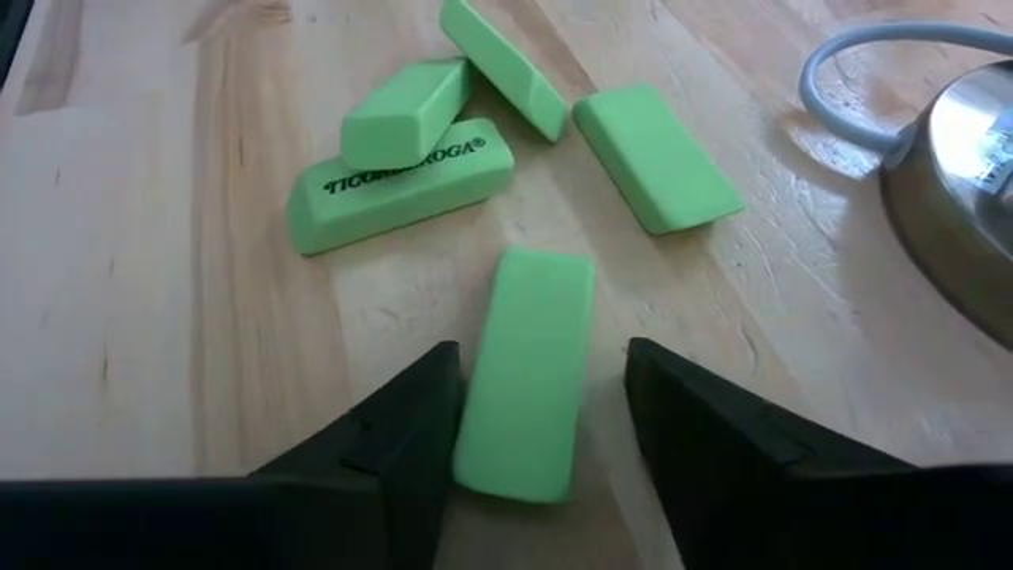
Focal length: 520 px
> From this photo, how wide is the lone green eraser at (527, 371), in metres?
approximately 0.020 m
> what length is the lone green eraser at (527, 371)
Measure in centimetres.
approximately 4.9 cm
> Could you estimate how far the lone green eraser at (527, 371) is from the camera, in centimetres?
approximately 9.5 cm
